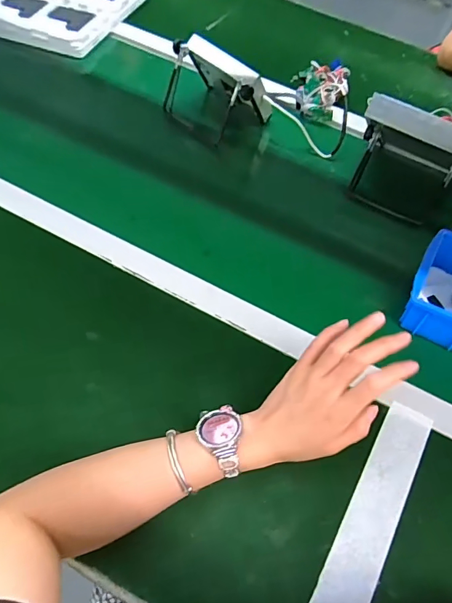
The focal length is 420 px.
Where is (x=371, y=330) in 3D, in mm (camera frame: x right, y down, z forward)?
(129, 27, 356)

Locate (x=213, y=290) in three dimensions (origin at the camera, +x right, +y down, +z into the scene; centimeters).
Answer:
(-1.4, -0.9, 54.5)

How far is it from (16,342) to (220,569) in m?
0.35

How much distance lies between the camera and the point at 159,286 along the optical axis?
55.4 cm

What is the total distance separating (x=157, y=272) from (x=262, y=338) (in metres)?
0.17

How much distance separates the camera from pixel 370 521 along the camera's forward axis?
15.00 inches

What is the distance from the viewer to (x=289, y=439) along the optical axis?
370mm

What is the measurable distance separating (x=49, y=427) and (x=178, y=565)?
0.20m

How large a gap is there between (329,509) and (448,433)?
16.3 cm

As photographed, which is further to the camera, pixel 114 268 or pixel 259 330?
pixel 114 268

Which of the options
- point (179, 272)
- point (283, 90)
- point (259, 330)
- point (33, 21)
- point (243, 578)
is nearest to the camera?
point (243, 578)

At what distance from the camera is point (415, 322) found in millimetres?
492

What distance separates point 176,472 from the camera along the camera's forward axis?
14.44 inches

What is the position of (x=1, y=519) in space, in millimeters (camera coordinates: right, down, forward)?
(-169, 167, 313)

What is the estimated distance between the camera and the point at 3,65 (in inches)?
36.18

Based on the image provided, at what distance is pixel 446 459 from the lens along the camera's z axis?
1.339 ft

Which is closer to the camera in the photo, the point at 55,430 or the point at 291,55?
the point at 55,430

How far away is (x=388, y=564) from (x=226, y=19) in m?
1.07

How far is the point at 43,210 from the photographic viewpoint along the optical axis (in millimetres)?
626

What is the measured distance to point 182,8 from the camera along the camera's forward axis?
3.361 ft

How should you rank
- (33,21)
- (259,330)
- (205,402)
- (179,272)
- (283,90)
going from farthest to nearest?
(33,21), (283,90), (179,272), (259,330), (205,402)

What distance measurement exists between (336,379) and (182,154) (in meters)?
0.47

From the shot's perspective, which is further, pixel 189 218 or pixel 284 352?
pixel 189 218
